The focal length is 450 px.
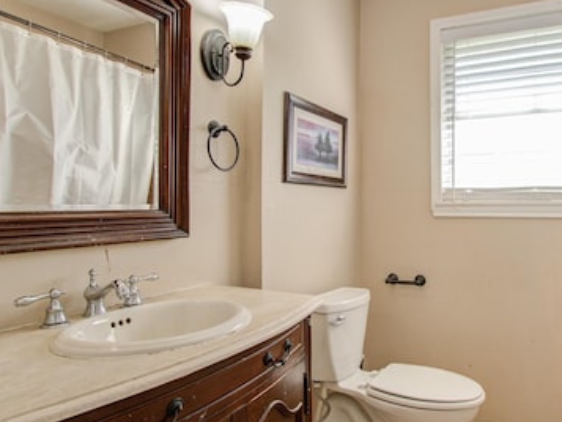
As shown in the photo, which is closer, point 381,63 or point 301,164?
point 301,164

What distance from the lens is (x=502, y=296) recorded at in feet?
6.82

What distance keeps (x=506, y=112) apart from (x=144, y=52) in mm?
1634

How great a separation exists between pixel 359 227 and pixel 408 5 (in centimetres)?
122

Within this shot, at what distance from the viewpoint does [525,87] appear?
203cm

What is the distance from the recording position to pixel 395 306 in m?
2.38

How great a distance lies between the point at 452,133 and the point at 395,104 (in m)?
0.35

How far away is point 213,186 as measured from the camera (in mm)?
1702

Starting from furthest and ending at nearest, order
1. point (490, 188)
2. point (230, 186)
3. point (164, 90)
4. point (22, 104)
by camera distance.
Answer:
point (490, 188), point (230, 186), point (164, 90), point (22, 104)

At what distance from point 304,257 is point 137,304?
850mm

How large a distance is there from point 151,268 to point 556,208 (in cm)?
174

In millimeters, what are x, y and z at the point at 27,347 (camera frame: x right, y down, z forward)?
(-505, 278, 1011)

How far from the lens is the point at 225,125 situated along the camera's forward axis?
1737mm

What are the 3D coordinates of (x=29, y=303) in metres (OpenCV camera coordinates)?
(-0.55, 0.21, 1.11)

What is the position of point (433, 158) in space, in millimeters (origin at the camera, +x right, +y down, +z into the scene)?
(800, -275, 2260)

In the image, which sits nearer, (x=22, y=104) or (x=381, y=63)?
(x=22, y=104)

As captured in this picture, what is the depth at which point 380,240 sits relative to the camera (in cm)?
243

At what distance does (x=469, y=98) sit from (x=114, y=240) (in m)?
1.77

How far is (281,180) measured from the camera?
1868mm

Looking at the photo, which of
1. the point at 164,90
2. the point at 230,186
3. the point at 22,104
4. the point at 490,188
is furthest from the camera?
the point at 490,188

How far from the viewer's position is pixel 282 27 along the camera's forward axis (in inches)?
74.1

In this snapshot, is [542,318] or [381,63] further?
[381,63]

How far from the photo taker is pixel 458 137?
2211 mm
